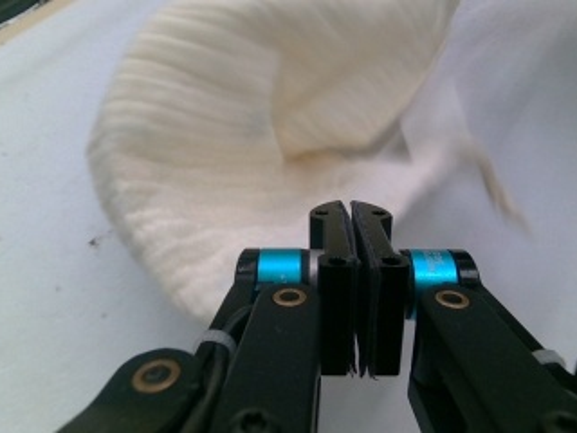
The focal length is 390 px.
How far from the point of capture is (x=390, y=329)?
80 millimetres

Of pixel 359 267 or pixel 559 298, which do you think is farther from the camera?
pixel 559 298

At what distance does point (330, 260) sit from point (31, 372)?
0.158 metres

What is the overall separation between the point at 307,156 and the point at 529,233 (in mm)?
112

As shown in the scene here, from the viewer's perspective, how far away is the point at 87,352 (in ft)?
0.565

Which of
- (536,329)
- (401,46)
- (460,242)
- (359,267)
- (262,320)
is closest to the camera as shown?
(262,320)

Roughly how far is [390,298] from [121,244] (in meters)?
0.163

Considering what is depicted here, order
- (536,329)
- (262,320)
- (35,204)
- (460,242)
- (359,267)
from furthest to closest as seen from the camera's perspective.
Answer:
1. (35,204)
2. (460,242)
3. (536,329)
4. (359,267)
5. (262,320)

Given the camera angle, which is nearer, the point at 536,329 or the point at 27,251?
the point at 536,329

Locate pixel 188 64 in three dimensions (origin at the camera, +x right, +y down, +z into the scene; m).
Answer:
(-0.042, -0.064, 0.167)

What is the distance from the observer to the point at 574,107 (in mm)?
215

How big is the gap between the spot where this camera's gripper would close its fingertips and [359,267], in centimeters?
2.5

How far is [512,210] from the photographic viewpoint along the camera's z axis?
18.2 cm

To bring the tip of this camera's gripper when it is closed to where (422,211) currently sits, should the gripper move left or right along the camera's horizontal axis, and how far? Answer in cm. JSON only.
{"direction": "right", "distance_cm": 5.1}

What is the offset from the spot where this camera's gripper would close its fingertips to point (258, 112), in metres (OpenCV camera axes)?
(-0.029, -0.056, 0.071)

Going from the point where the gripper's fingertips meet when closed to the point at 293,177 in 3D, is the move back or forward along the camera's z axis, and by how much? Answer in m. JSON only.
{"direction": "forward", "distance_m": 0.083}

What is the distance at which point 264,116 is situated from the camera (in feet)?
0.608

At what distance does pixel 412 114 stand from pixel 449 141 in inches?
1.14

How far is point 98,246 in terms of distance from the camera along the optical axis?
0.673 feet

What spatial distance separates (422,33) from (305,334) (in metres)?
0.192

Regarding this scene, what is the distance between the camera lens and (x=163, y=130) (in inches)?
6.72

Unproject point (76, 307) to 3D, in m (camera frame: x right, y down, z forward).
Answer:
(-0.098, 0.042, 0.186)

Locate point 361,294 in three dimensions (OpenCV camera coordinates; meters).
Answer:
(0.016, 0.017, 0.086)

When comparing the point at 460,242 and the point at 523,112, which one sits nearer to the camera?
the point at 460,242

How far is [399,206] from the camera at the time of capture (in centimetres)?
19.0

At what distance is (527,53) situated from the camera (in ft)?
0.815

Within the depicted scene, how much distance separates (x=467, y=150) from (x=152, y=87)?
0.527 ft
